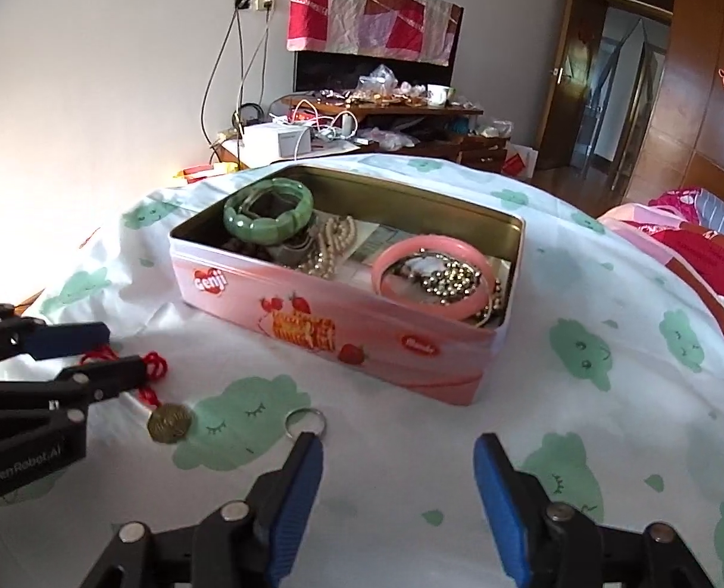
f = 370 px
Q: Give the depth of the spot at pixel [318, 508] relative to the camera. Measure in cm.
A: About 12.3 cm
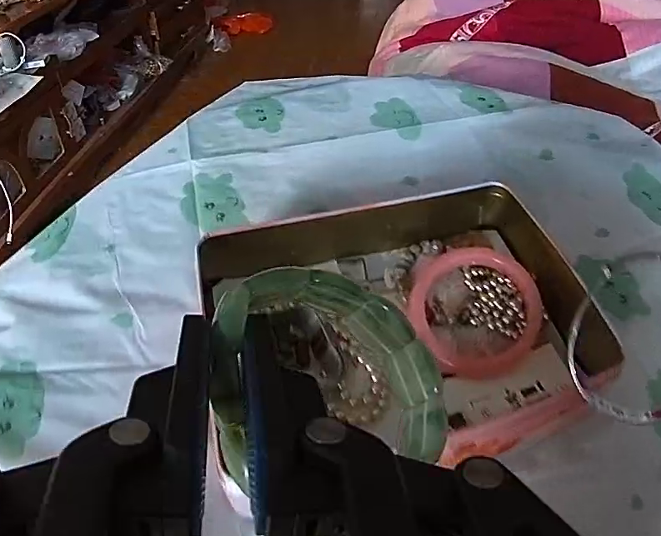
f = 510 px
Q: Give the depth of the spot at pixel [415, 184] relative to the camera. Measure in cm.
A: About 38.7 cm
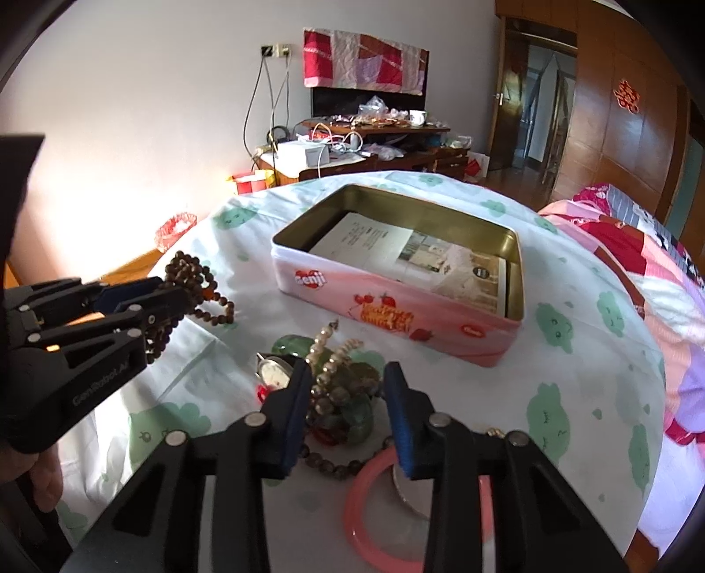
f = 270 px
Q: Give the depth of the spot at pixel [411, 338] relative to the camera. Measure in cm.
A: About 19.3 cm
